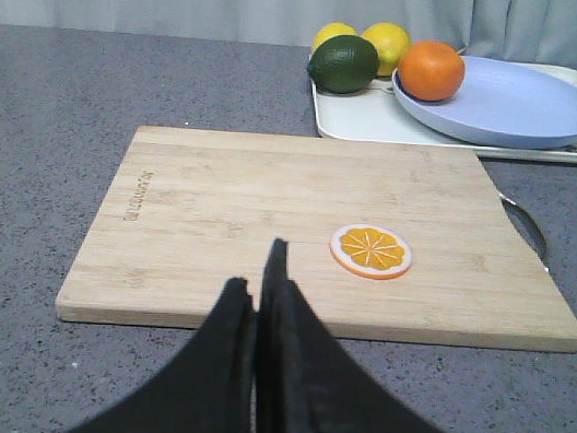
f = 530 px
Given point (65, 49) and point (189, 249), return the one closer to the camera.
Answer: Point (189, 249)
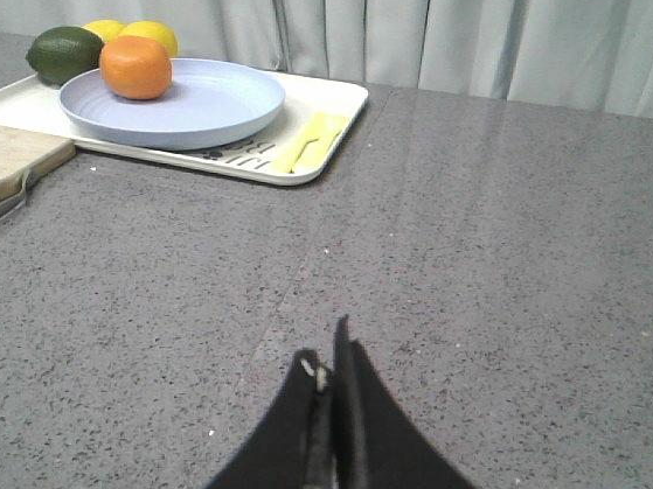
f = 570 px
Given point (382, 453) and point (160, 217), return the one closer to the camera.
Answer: Point (382, 453)
